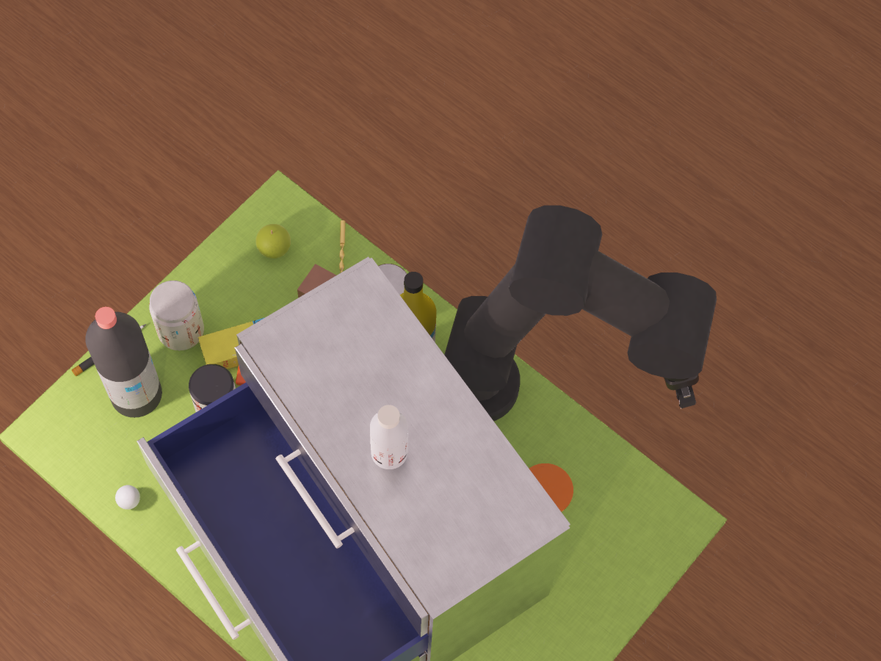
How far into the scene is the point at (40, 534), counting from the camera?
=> 3.49 meters
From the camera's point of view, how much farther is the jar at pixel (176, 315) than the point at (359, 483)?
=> 0.36 meters
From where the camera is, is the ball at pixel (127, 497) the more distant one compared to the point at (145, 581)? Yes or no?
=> no
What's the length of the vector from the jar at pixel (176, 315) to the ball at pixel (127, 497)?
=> 0.31 meters
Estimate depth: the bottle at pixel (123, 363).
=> 2.47 meters
